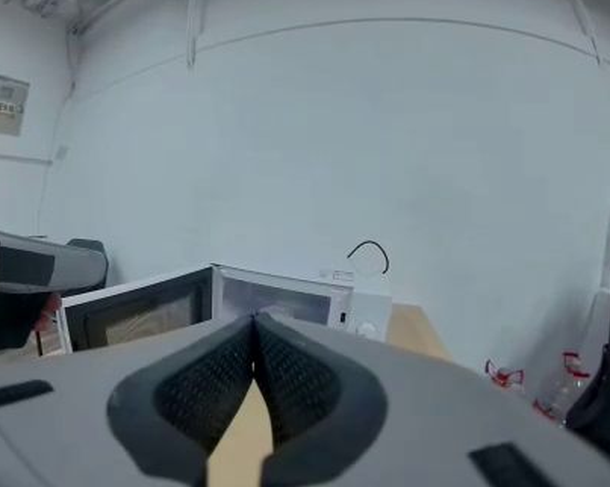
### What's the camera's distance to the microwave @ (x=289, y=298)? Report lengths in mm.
Looks like 547 mm.

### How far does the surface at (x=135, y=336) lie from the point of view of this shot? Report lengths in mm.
I'd estimate 344 mm.

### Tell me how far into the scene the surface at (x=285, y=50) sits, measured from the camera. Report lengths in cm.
I'd say 88.9 cm.

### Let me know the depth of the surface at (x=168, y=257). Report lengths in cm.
119.0 cm from the camera.

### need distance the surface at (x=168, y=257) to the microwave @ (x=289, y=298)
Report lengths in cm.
Around 98.6 cm.

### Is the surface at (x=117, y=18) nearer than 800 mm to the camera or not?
No

